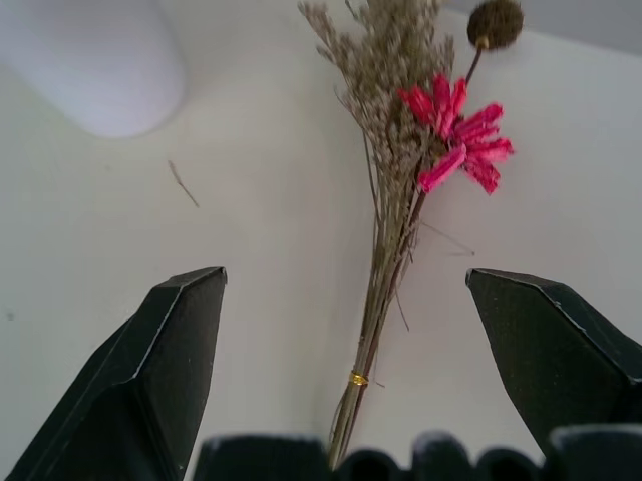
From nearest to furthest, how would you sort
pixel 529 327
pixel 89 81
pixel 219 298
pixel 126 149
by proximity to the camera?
pixel 529 327 → pixel 219 298 → pixel 89 81 → pixel 126 149

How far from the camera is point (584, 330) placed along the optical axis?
0.215 ft

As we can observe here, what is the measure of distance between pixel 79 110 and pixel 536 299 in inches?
9.06

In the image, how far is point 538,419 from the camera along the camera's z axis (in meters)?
0.076

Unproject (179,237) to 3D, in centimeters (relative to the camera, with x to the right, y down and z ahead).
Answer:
(-7.4, -0.1, 21.6)

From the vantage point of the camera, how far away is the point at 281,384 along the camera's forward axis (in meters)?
0.196

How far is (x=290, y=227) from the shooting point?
21.9 cm

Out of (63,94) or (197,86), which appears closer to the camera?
(63,94)

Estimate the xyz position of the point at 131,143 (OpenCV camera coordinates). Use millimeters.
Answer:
(-107, -56, 231)

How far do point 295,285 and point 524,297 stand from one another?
0.462 feet

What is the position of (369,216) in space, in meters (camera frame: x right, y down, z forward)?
(0.030, -0.012, 0.221)

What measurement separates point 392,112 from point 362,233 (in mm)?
65

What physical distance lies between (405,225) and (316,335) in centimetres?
7.1

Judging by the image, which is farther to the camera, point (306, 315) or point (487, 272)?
point (306, 315)

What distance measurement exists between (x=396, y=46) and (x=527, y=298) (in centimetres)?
16.0

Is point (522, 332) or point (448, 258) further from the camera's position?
point (448, 258)

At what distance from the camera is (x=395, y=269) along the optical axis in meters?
0.193

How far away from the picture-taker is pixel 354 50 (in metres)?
0.204

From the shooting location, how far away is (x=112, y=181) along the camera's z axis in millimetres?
224

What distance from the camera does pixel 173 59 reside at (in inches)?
8.43

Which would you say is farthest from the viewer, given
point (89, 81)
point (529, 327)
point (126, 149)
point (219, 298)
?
point (126, 149)

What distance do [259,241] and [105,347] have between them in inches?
6.06

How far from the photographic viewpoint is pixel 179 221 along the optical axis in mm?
219
